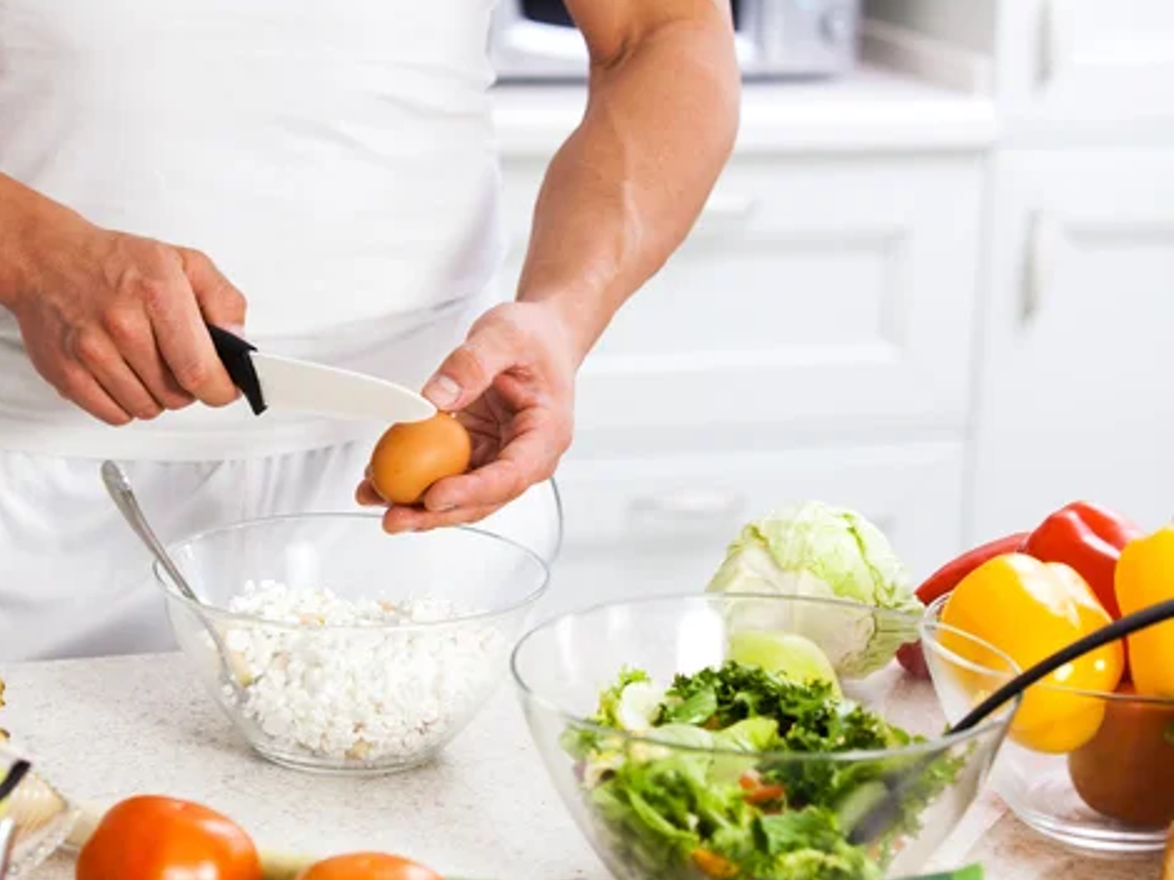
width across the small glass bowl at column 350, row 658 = 0.18 m
